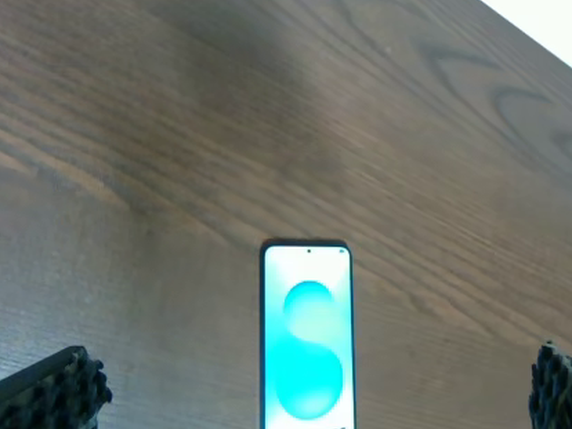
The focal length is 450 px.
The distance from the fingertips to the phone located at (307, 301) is 24.8 centimetres.
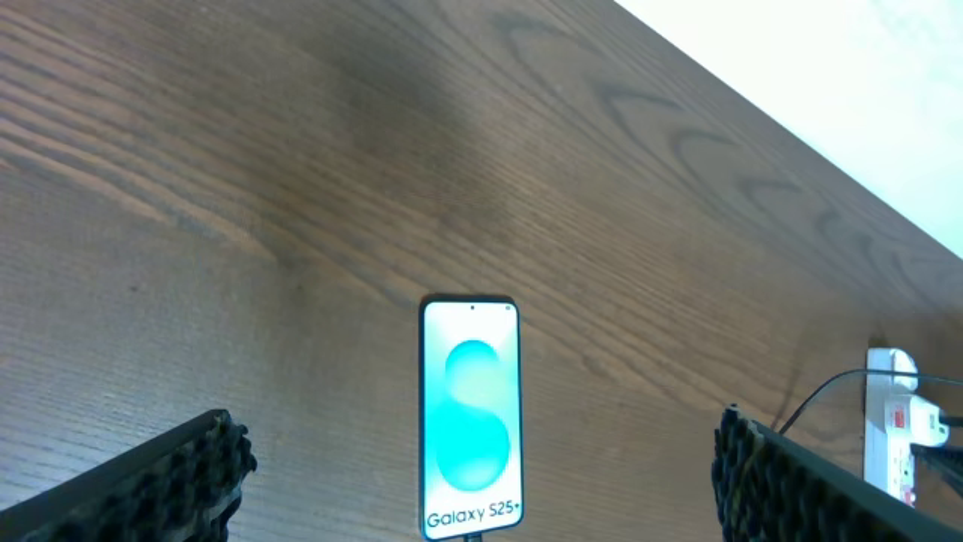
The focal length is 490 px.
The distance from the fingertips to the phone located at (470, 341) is 24.9 centimetres.
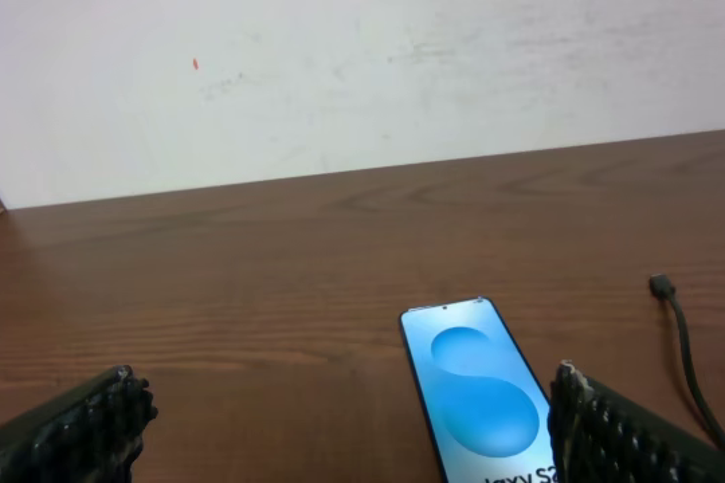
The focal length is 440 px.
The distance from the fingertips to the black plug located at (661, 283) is 34.0 centimetres.
